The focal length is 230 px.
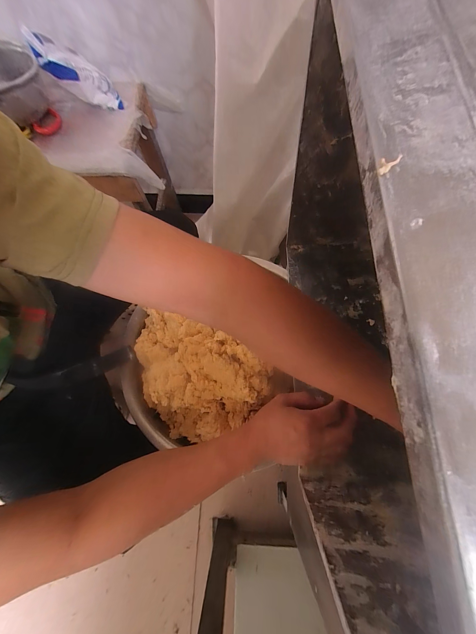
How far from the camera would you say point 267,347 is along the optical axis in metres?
0.215

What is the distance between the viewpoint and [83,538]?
9.84 inches

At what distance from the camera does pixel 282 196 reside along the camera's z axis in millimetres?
545

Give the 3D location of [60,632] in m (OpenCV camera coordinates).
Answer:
(-0.434, 0.771, 0.553)

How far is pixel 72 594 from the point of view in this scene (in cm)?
57.5

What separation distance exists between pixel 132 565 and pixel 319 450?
681 mm

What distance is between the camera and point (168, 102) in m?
0.580

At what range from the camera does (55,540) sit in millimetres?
239

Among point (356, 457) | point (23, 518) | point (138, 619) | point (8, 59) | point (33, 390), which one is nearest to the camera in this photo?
point (23, 518)

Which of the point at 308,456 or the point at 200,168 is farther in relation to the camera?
the point at 200,168

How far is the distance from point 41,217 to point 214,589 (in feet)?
2.045

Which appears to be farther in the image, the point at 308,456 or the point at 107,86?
the point at 107,86

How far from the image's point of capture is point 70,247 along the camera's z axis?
164 mm

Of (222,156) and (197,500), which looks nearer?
(197,500)

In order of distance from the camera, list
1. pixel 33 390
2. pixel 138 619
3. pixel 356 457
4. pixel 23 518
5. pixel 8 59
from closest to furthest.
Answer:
pixel 23 518
pixel 356 457
pixel 33 390
pixel 8 59
pixel 138 619

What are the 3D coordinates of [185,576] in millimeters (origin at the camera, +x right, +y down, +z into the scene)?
(-132, 657, 573)

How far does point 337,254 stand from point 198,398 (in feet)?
1.189

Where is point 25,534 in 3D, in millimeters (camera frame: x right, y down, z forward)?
(-215, 220, 229)

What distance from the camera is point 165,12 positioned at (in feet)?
1.490

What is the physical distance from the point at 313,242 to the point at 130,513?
479 mm

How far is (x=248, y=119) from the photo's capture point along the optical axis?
17.53 inches

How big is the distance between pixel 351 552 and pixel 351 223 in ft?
1.231

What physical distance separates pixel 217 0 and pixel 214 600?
1.359 m
